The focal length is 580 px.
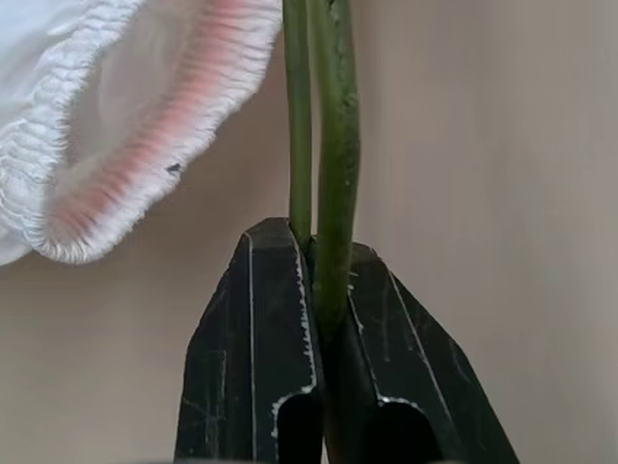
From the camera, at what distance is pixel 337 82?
0.204 feet

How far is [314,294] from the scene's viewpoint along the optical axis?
71 mm

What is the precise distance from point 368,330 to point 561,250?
0.409 feet

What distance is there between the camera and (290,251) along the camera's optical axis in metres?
0.075

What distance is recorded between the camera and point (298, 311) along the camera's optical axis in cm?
6.7

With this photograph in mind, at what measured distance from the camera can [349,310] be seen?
0.229 feet

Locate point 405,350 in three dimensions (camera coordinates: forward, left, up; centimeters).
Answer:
(6.5, -1.1, -1.3)

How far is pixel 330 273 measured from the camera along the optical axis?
70mm

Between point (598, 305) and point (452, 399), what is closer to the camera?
point (452, 399)

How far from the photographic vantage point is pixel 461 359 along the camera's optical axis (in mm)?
66

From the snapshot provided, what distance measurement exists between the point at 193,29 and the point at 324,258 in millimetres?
67

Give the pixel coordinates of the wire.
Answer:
[325, 79]

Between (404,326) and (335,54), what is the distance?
0.032 metres

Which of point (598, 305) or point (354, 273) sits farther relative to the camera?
point (598, 305)

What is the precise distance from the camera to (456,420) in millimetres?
61

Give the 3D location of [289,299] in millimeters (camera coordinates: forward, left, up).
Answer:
(68, 2, -8)
